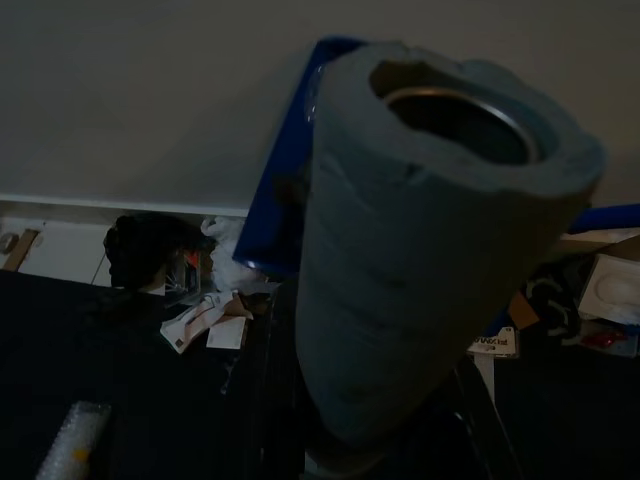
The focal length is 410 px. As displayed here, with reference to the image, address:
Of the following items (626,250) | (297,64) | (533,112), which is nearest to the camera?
(533,112)

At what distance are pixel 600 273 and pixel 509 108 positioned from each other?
645mm

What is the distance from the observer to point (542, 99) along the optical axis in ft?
0.20

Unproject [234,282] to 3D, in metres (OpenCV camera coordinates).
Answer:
(-0.159, 0.076, 0.721)

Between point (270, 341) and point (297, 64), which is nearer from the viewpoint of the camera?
point (270, 341)

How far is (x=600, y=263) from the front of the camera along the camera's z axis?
58.3 cm

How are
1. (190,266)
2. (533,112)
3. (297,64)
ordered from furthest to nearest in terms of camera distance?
1. (190,266)
2. (297,64)
3. (533,112)

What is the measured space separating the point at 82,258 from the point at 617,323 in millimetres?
972

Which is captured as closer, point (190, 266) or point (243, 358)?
point (243, 358)

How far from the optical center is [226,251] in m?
0.74

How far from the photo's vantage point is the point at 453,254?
0.05 m

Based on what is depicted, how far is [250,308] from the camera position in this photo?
27.99 inches

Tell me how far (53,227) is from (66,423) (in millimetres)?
432

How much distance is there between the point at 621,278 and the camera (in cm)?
58.4

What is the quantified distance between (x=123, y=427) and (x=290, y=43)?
2.127ft

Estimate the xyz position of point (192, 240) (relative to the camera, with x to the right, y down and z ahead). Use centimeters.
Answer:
(-25.2, 0.2, 77.8)

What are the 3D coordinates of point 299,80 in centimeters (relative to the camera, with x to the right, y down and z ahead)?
(-2.8, -17.7, 45.5)

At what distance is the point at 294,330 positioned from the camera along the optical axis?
6.9cm

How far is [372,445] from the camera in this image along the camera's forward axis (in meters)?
0.07

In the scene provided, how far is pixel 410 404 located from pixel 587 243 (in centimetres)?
66.4

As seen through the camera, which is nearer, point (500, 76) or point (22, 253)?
point (500, 76)

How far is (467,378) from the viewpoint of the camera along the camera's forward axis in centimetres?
6.8

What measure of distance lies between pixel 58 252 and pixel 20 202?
12.7 cm
